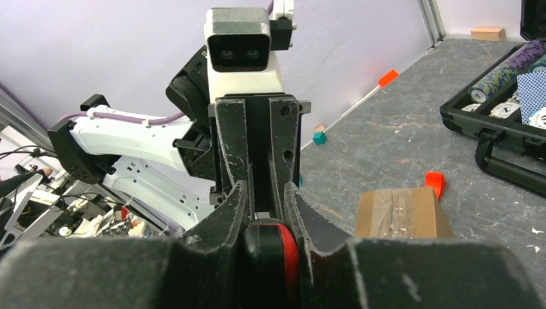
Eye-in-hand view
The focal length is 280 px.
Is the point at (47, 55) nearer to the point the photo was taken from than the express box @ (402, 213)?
no
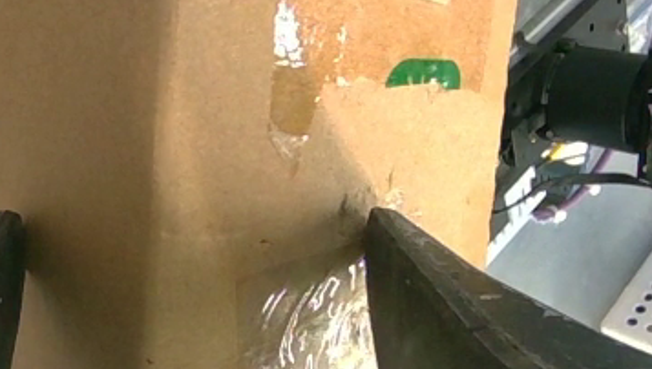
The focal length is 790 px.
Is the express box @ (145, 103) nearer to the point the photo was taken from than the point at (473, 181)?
yes
